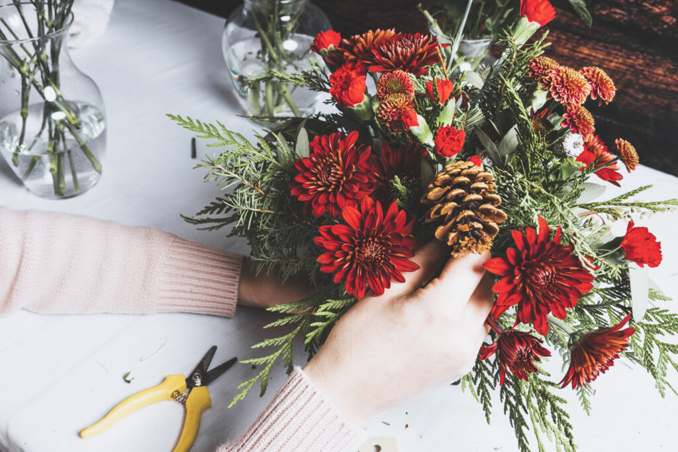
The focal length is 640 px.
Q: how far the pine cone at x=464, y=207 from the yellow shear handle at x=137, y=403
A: Approx. 35.9 cm
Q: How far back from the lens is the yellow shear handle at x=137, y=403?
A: Approx. 60.4 cm
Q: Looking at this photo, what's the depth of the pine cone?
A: Approx. 48.1 cm
